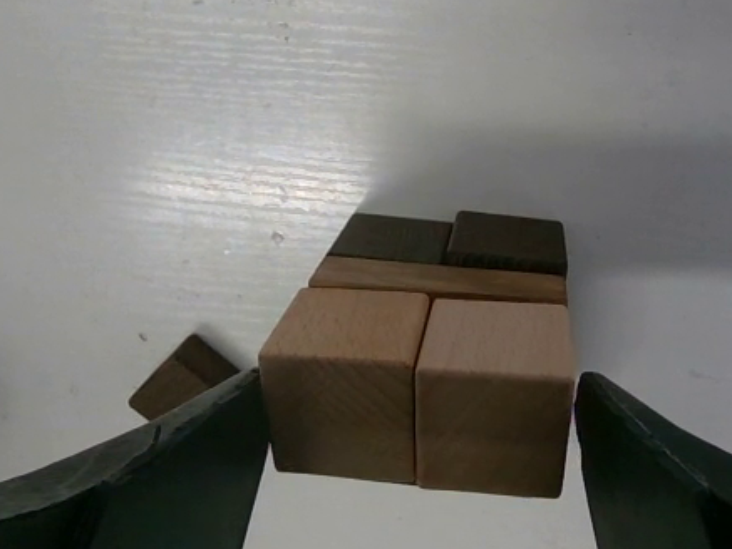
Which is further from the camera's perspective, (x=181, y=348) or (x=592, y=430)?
(x=181, y=348)

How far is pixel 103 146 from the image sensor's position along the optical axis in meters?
0.199

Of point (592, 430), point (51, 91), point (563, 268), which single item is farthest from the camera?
point (51, 91)

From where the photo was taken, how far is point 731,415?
7.58 inches

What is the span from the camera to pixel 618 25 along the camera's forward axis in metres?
0.154

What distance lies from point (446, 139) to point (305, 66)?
4.1 cm

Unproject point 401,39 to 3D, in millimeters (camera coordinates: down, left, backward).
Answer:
(-59, -9, -167)

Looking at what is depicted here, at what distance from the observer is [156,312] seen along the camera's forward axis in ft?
0.726

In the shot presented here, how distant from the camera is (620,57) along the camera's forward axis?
0.516 feet

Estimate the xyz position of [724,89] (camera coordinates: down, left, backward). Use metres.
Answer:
(-0.046, -0.088, -0.154)

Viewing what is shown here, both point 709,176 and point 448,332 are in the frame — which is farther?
point 709,176

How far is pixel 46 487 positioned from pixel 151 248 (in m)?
0.132

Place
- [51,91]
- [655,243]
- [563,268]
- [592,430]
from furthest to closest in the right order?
[51,91], [655,243], [563,268], [592,430]

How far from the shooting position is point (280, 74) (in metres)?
0.178

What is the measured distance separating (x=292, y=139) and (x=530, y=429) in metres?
0.105

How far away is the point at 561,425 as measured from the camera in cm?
12.2

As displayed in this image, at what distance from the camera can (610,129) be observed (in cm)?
16.5

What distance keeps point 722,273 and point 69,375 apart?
0.712 feet

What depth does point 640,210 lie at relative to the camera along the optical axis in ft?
0.564

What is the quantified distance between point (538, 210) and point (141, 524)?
0.127 m

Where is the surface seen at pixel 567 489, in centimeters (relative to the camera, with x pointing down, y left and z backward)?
(7.5, -6.9, -21.9)

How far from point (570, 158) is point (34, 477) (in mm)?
138

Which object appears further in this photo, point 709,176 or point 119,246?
point 119,246
